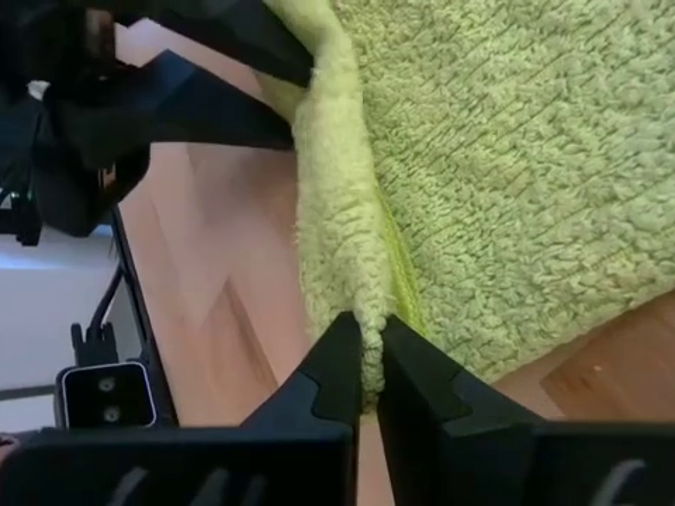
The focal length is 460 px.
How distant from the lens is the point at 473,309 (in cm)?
11.0

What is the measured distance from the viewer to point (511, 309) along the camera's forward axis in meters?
0.10

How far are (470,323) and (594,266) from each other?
0.099 feet

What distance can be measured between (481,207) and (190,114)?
10.5 centimetres

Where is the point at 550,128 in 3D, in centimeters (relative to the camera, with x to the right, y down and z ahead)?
(4.7, -2.7, 10.1)

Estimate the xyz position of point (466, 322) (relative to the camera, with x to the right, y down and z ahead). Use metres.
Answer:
(0.031, 0.017, 0.111)

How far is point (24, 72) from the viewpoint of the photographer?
0.15 metres

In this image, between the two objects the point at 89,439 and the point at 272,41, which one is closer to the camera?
the point at 89,439

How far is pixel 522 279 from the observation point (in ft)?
0.33

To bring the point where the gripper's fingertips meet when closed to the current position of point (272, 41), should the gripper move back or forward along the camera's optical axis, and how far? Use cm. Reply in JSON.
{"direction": "forward", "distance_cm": 3.2}

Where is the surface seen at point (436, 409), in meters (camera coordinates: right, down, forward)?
(0.013, 0.021, 0.062)

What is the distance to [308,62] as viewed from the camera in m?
0.14

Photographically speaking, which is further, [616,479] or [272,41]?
[272,41]

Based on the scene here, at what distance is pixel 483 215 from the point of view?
11.0cm

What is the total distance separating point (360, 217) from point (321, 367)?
50 mm

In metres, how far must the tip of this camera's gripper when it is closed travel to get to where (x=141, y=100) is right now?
0.12

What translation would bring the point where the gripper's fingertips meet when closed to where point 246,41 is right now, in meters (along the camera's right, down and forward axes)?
(-0.035, -0.084, 0.029)

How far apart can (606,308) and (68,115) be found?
0.580 feet

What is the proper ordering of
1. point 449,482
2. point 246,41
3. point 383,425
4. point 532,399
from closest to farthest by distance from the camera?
point 449,482
point 383,425
point 532,399
point 246,41

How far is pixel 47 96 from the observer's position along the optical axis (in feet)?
0.52

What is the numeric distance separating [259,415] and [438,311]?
2.64 inches

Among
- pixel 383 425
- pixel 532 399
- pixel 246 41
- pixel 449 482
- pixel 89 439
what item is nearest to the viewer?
pixel 89 439

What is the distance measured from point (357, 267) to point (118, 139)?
0.11 metres

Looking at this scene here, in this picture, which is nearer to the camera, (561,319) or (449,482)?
(449,482)

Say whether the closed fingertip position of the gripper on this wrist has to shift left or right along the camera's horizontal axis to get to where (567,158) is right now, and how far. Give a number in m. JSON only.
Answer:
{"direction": "right", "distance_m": 0.041}

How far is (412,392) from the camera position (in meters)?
0.07

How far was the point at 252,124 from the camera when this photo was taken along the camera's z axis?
160 mm
